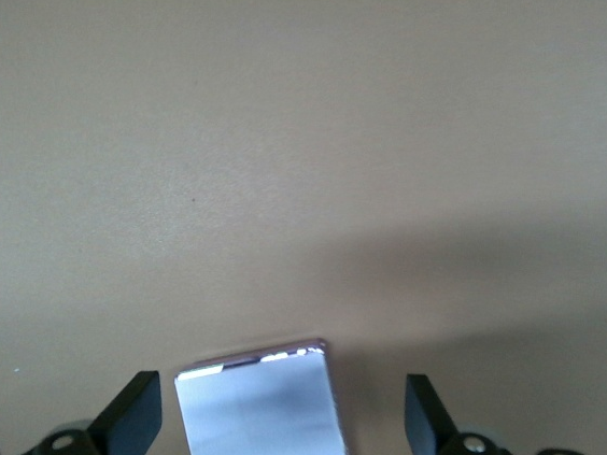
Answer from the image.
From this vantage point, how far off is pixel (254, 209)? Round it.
0.21 m.

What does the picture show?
A shiny, flat-faced bluish-silver object lies on a plain beige-grey surface between two dark gripper fingers, with soft shadows to the right.

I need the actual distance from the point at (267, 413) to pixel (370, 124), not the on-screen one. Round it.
That's roughly 0.15 m.

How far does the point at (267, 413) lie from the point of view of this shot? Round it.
Maybe 0.20 m.

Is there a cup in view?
No, there's no cup.

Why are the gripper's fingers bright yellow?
The gripper's fingers are actually dark, nearly black, not yellow.

